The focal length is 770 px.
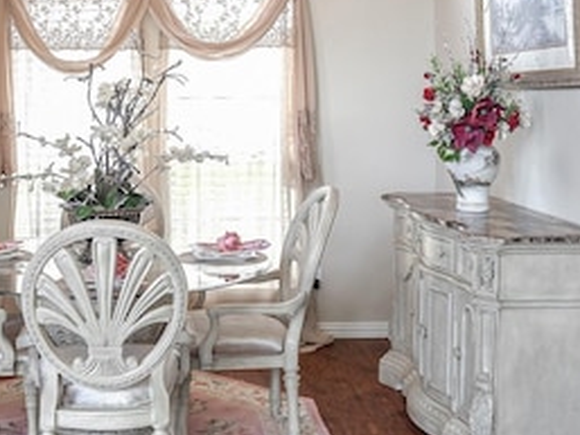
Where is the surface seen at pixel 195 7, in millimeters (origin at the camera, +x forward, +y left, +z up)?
(4385, 554, 1226)

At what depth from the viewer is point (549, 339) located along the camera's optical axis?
2931 mm

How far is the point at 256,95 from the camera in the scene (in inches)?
180

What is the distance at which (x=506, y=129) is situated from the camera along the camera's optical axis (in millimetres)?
3256

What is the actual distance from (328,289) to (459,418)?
1722mm

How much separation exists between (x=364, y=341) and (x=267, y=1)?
2083mm

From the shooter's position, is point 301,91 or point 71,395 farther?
point 301,91

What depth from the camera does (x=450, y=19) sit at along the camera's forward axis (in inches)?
174

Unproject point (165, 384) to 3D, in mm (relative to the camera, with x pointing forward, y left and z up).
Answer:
(2709, 436, -568)

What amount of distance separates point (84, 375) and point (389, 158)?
2.73m

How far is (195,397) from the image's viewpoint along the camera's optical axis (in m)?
3.78

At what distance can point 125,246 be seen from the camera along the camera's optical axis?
282 centimetres

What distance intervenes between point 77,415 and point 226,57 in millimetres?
2532

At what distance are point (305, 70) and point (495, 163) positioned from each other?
1.57 m

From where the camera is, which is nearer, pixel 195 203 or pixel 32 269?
pixel 32 269

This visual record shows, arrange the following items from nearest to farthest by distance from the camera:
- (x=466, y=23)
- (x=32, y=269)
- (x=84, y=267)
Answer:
(x=32, y=269) < (x=84, y=267) < (x=466, y=23)

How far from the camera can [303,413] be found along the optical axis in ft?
11.9

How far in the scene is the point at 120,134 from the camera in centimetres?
287

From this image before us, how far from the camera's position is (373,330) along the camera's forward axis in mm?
4854

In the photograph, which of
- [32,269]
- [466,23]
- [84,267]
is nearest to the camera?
[32,269]

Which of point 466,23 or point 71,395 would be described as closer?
point 71,395

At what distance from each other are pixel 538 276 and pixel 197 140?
7.31 feet

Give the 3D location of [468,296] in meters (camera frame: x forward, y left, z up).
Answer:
(3.01, -0.63, -0.27)
